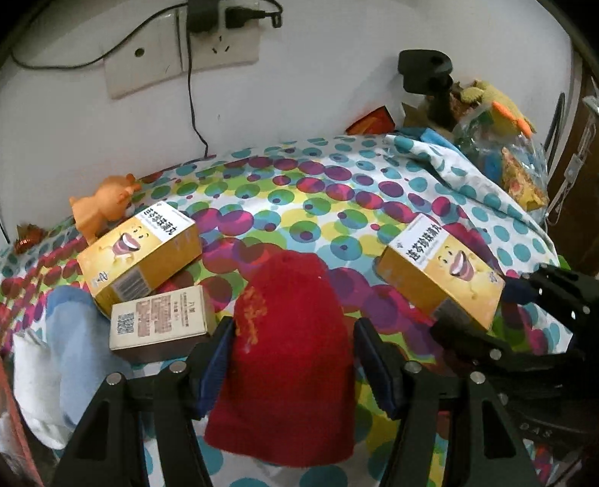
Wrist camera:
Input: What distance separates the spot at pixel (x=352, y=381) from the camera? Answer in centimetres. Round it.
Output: 10cm
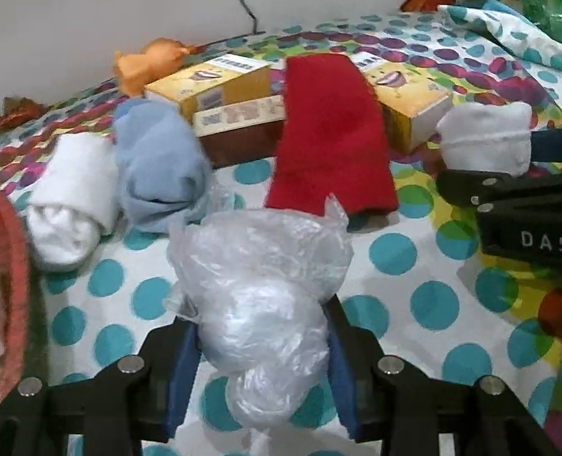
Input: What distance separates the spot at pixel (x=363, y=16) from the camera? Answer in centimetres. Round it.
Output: 37cm
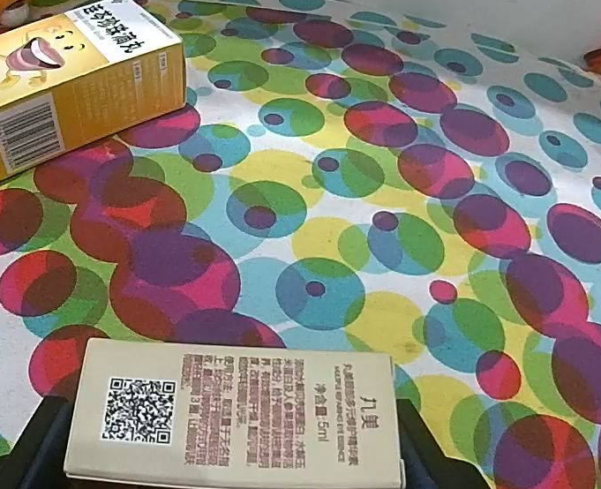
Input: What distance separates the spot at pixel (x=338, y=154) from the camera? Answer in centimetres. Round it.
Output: 19cm
